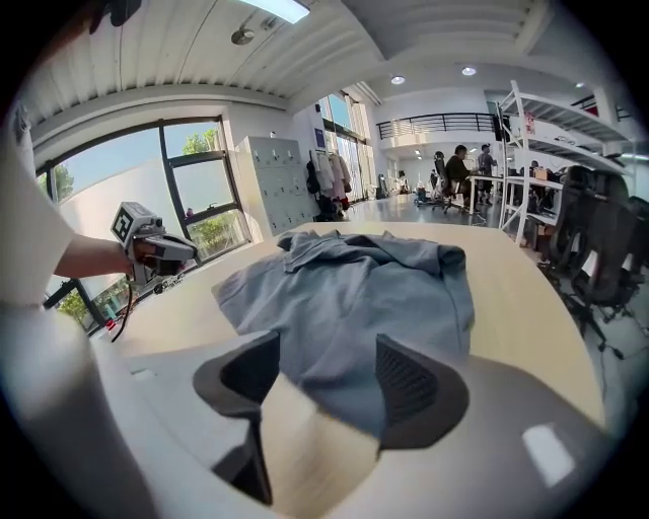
Operator: The surface at column 446, row 170 closer than 4 m to the lens?
Robot: yes
Operator: Is the surface at column 204, row 156 in excess of 3 m from the lens?
Robot: no
Operator: distance from the surface at column 446, row 170 to the surface at column 359, row 324? Reply in plain English.
Robot: The distance is about 3.42 m.
Operator: Estimate the true distance between the surface at column 204, row 156 and the surface at column 342, row 275. Reply in plain English.
Robot: It's about 2.69 m.
Operator: Of the surface at column 196, row 340 and the surface at column 237, row 188, which has the smaller depth? Reply in plain English.
Robot: the surface at column 196, row 340
